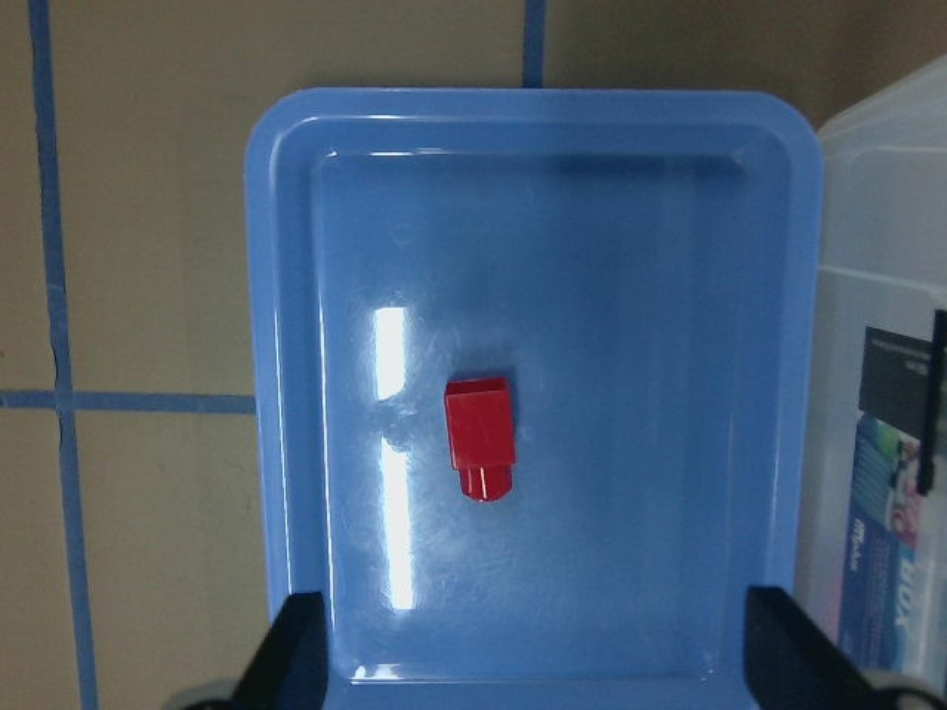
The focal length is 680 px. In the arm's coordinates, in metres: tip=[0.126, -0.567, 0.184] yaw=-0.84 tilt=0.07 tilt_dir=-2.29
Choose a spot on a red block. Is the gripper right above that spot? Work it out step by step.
Red block: at (480, 438)
Spot straight below the gripper: (502, 425)
Gap right in the picture ≈ -0.010 m
Gap up in the picture ≈ -0.006 m
Picture right, in the arm's axes = (cos(yaw), sin(yaw)) = (cos(-0.84), sin(-0.84)) = (0.667, -0.745)
Picture up, in the arm's axes = (-sin(yaw), cos(yaw)) = (0.745, 0.667)
Move = gap right × picture right + gap up × picture up = -0.010 × (0.667, -0.745) + (-0.006) × (0.745, 0.667) = (-0.011, 0.003) m
New position = tip + move = (0.126, -0.567) + (-0.011, 0.003) = (0.115, -0.564) m
Length of the move = √((-0.011)² + 0.003²) = 0.011 m
Lined up (within 0.02 m)? 0.011 < 0.02, so yes
